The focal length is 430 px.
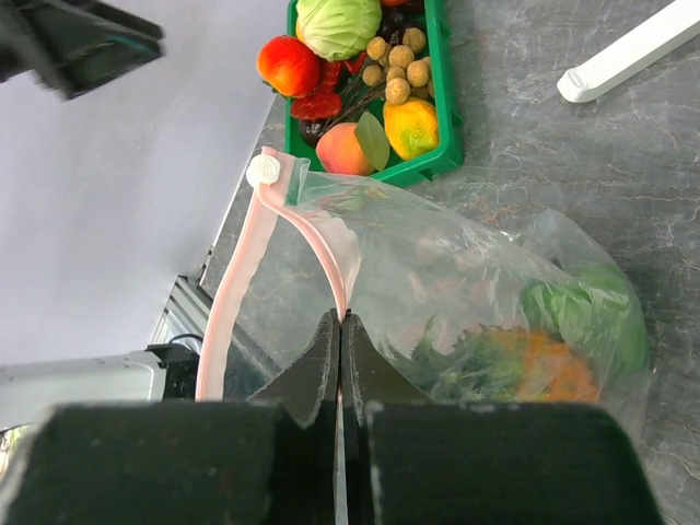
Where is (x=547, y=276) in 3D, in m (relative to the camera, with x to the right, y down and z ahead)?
(0.153, 0.010, 0.326)

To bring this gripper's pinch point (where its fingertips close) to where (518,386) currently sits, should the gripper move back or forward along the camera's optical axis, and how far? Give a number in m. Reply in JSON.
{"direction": "forward", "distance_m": 0.137}

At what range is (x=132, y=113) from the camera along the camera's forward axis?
68.7 centimetres

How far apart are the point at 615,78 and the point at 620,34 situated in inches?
2.19

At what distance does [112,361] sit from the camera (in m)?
0.503

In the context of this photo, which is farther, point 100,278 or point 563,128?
point 100,278

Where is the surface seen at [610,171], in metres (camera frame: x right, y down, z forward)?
(0.236, -0.083, 0.381)

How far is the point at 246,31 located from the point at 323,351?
798 millimetres

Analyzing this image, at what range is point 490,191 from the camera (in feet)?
1.485

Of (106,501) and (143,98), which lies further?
(143,98)

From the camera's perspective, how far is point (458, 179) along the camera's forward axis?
0.480m

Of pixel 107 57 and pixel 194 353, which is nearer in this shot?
pixel 107 57

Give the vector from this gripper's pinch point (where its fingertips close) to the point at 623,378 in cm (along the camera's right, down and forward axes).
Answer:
(21.5, 6.8, 17.8)

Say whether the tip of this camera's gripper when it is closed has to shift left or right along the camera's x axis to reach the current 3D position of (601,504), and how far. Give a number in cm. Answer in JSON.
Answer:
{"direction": "right", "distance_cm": 2.0}

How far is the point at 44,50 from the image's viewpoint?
0.325m

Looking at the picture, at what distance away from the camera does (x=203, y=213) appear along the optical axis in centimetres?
83.8

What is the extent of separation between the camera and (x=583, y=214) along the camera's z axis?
388mm

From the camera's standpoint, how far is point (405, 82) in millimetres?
459

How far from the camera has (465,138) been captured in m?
0.486

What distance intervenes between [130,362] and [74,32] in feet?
1.154

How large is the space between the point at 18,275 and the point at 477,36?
2.474 ft

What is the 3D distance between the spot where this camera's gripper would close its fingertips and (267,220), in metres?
0.084

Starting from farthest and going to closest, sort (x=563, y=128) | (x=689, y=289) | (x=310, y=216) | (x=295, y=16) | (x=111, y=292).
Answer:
(x=111, y=292) → (x=295, y=16) → (x=563, y=128) → (x=689, y=289) → (x=310, y=216)

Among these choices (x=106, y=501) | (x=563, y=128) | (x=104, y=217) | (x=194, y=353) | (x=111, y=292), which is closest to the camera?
(x=106, y=501)

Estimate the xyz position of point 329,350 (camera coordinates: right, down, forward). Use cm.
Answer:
(-0.5, 2.2, 10.7)

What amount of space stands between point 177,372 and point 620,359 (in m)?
0.477

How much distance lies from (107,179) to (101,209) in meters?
0.052
